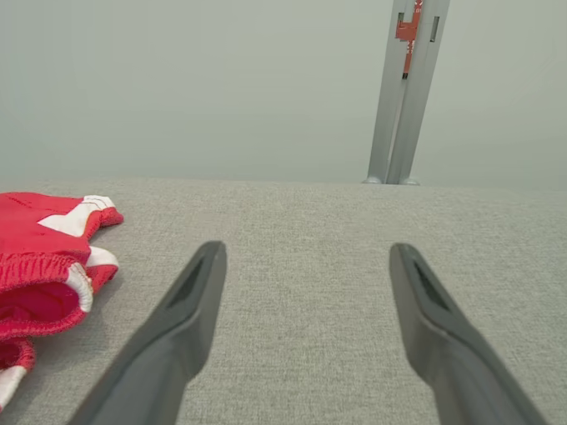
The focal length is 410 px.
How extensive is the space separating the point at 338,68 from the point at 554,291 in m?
0.471

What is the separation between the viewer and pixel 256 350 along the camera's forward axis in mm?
212

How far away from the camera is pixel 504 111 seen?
26.10 inches

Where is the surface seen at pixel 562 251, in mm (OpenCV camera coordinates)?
(214, 30, 302)

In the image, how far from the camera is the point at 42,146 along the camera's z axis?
2.252ft

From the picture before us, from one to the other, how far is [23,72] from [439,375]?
74.1cm

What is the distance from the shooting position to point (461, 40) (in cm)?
61.2

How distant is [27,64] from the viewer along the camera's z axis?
0.622 meters

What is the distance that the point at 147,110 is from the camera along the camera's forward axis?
66.0 cm

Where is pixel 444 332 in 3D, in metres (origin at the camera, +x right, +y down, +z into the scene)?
(0.030, 0.022, 0.074)

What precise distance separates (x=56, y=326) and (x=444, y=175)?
2.205 feet

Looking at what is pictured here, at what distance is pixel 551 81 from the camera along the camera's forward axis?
639mm

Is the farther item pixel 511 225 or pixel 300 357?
pixel 511 225

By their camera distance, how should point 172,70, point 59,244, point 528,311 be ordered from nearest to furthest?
1. point 59,244
2. point 528,311
3. point 172,70

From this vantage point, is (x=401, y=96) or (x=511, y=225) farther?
(x=401, y=96)

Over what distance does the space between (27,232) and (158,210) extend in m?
0.099

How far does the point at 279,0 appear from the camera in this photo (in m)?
0.585

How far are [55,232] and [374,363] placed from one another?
0.747 ft

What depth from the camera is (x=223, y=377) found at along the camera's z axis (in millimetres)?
198

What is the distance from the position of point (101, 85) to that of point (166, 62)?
111 millimetres

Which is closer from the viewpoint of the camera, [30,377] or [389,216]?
[30,377]

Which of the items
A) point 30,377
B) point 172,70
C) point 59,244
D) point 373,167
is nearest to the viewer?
point 30,377

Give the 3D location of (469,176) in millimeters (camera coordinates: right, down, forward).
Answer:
(334, -65, 720)
